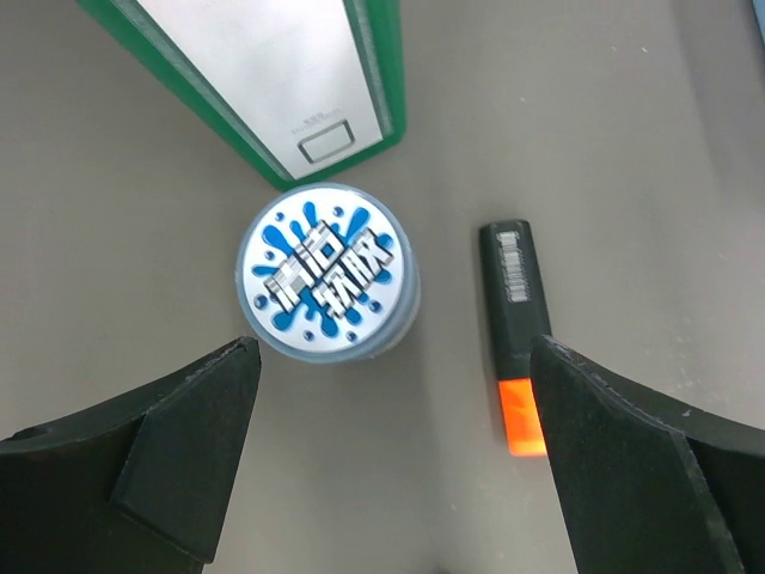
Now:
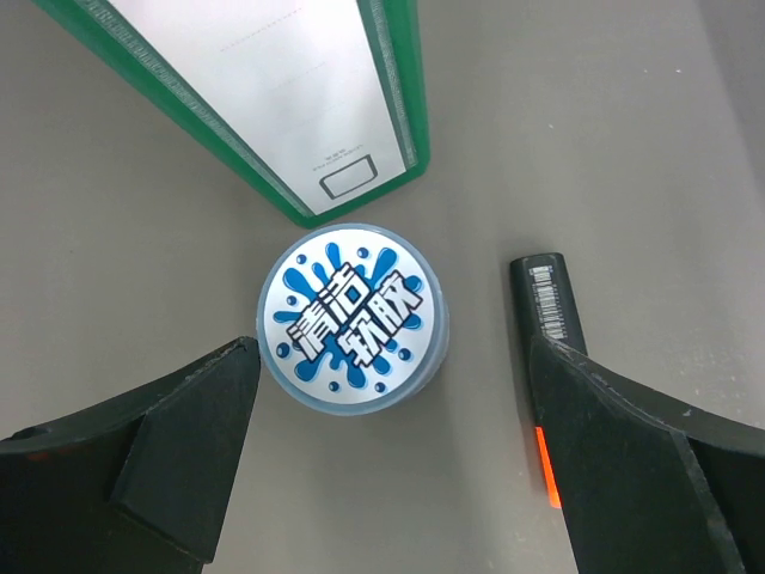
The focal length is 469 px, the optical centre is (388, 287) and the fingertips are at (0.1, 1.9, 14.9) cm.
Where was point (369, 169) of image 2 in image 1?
[347, 134]
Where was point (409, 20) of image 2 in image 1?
out of view
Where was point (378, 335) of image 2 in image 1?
[351, 289]
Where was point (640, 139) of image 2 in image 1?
[606, 115]
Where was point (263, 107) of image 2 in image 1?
[242, 67]
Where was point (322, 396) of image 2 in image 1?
[297, 344]
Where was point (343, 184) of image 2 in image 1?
[321, 149]
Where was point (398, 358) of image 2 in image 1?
[369, 310]
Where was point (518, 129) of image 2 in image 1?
[491, 101]
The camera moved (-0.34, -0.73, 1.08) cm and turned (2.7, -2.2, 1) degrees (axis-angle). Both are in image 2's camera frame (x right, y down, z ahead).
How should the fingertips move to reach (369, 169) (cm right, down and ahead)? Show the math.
Match in image 1: (347, 134)
Lens distortion: small
With the camera's turn undone = (347, 134) rotated by (-2.7, 2.2, -1) degrees = (363, 159)
Disparity in y = 159 - 169 = -10 px
Pixels from centre = 159 - 287 = -128 px
Depth = (focal length * move down - pixels from centre * move ahead) / disparity = (469 * (-0.73) - (-128) * 1.08) / (-10) = (-342.37 - (-138.24)) / (-10) = -204.13 / (-10) = 20.4 cm
Right of the camera = (x - centre x) * depth / focal length = (369 - 388) * 20.4 / 469 = -0.8 cm
Down from the camera = (y - centre y) * depth / focal length = (169 - 287) * 20.4 / 469 = -5.1 cm
Offset = (right, down, depth) - fingertips = (-0.8, -5.1, 20.4) - (0.1, 1.9, 14.9) = (-0.9, -7.0, 5.5) cm
Is that point where the fingertips would close? no
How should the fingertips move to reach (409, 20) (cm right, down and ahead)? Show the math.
Match in image 1: out of view, so can't triangulate
Depth by eye ≈ 13.6 cm
Right of the camera = (x - centre x) * depth / focal length = (409 - 388) * 13.6 / 469 = 0.6 cm
Down from the camera = (y - centre y) * depth / focal length = (20 - 287) * 13.6 / 469 = -7.7 cm
Offset = (right, down, depth) - fingertips = (0.6, -7.7, 13.6) - (0.1, 1.9, 14.9) = (0.5, -9.6, -1.3) cm
Is that point where the fingertips would close? no
